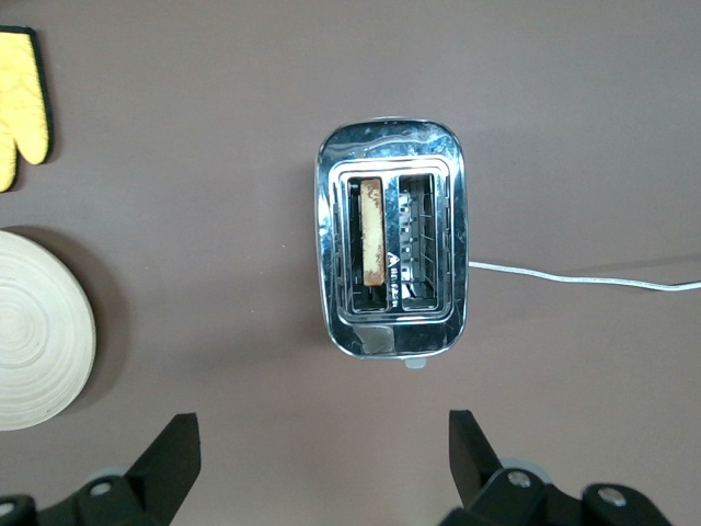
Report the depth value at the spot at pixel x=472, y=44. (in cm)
around 58cm
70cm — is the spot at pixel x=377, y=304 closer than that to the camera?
yes
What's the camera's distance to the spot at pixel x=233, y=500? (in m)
around 0.68m
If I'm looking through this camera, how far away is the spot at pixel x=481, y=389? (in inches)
around 25in
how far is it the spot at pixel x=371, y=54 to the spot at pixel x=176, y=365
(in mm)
around 543mm
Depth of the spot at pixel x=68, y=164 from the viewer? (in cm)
around 62cm
